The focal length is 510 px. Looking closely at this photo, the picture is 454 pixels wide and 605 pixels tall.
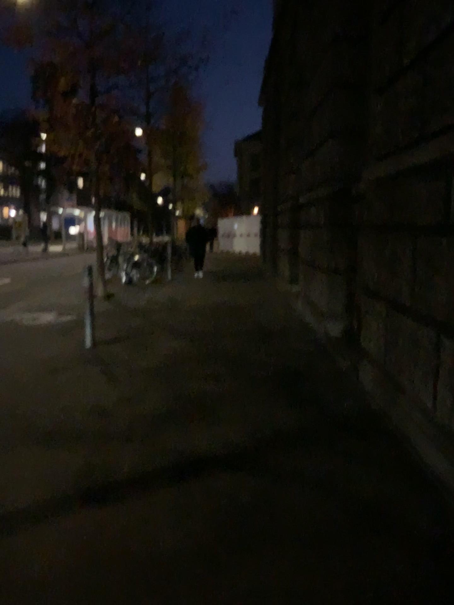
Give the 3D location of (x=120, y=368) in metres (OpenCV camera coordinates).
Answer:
(-0.99, 0.69, 4.77)

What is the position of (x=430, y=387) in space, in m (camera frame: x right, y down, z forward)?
(1.15, 0.52, 2.86)

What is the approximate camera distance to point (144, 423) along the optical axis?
3424 mm

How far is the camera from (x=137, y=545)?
211 centimetres

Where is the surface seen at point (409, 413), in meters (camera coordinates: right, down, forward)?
(1.12, 0.72, 3.12)

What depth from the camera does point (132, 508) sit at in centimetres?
240

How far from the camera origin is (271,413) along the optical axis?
3.59 m

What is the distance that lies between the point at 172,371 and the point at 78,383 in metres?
0.84

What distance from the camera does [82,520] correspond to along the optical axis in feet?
7.54

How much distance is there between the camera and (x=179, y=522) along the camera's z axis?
89.8 inches

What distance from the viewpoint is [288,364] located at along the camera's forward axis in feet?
15.9

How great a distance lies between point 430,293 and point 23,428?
2732 millimetres

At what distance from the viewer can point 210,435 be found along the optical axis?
3.23m

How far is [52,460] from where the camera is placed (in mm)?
2906

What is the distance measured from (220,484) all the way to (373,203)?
241 cm
